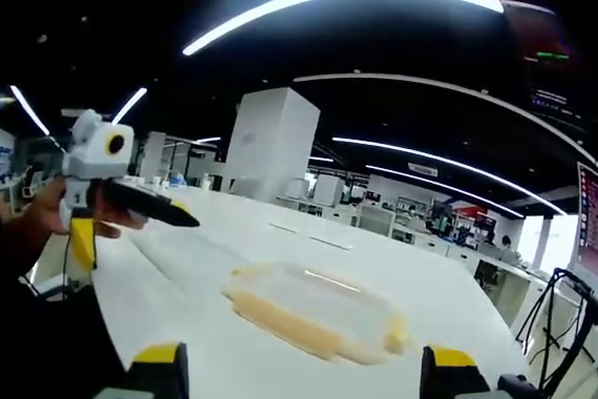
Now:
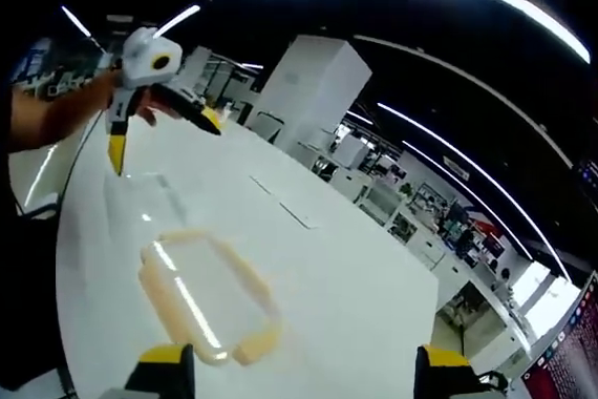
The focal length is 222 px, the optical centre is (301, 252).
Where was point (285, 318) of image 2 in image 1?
[393, 309]
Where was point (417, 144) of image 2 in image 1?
[380, 163]
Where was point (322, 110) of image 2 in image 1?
[289, 160]
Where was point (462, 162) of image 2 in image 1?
[427, 161]
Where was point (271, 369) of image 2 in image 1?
[419, 347]
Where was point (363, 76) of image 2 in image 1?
[313, 116]
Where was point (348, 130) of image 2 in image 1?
[312, 175]
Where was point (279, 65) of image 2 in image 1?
[235, 130]
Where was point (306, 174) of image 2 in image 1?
[309, 215]
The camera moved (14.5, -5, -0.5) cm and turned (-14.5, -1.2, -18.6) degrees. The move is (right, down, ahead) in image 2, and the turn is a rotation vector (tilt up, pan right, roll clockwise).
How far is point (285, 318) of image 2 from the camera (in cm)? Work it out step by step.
Same point in image 1: (393, 309)
Lens distortion: too large to triangulate
Depth ≈ 32.0 cm
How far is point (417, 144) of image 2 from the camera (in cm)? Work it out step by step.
Same point in image 1: (380, 163)
Lens distortion: too large to triangulate
Depth ≈ 489.4 cm
